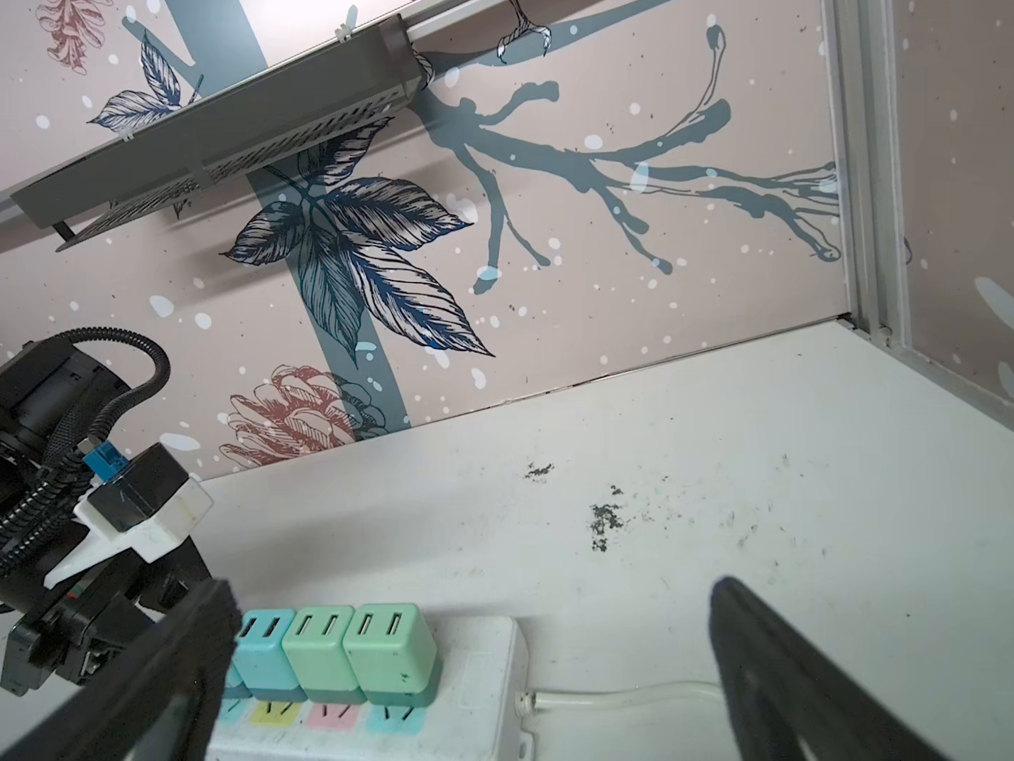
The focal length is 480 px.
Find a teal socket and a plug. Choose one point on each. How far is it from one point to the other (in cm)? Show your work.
Teal socket: pixel (314, 649), depth ~ 25.9 cm
Plug: pixel (390, 644), depth ~ 24.9 cm
Difference in the image plane ~ 4.4 cm
Depth difference = 25.9 - 24.9 = 1.0 cm
Total distance = sqrt(difference in the image plane**2 + depth difference**2) = sqrt(4.4**2 + 1.0**2) = 4.5 cm
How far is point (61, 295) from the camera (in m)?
0.682
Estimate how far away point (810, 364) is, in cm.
46.4
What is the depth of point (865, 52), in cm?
44.4
